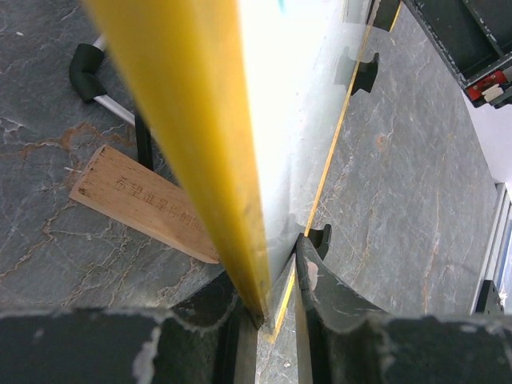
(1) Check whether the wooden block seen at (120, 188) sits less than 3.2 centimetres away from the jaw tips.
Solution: no
